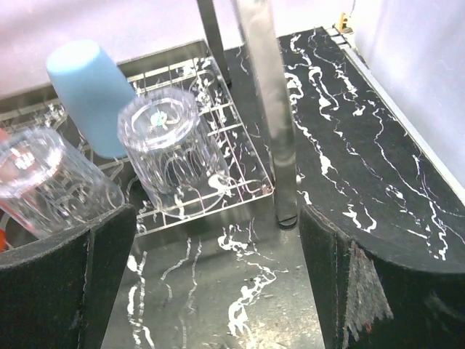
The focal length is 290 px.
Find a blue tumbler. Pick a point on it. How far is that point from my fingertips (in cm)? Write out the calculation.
Where the fingertips would meet: at (217, 209), depth ≈ 14.9 cm
Blue tumbler: at (92, 89), depth ≈ 26.8 cm
Forward = object depth - fingertip depth = 26.8 - 14.9 = 11.9 cm
Right of the fingertips ≈ -12.5 cm
Down from the fingertips ≈ -10.0 cm
Straight-line distance = √(forward² + right² + down²) = √(11.9² + (-12.5)² + (-10.0)²) = 19.9 cm
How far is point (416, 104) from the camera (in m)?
0.38
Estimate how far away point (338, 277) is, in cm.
9.9
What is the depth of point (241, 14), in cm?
16.2
